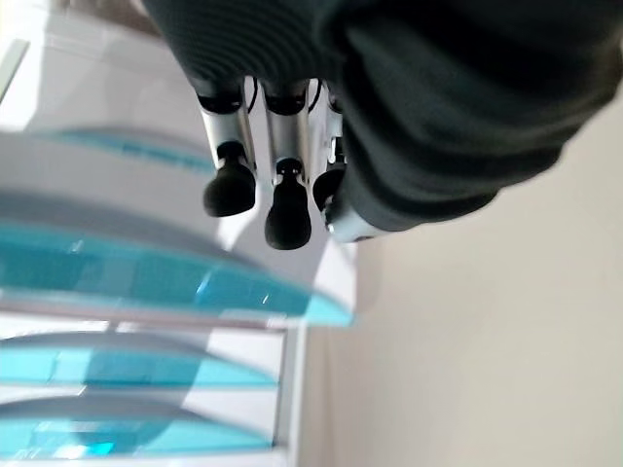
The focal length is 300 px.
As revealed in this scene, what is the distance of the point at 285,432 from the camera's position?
0.402 m

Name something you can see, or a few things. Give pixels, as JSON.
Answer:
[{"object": "blue drawer fronts", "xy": [147, 277]}]

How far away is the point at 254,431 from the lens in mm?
393

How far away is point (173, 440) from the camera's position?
0.359 metres

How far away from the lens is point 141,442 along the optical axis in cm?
34.4

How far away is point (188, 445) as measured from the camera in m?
0.364

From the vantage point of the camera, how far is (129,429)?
1.116 feet

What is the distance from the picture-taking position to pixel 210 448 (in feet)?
1.215
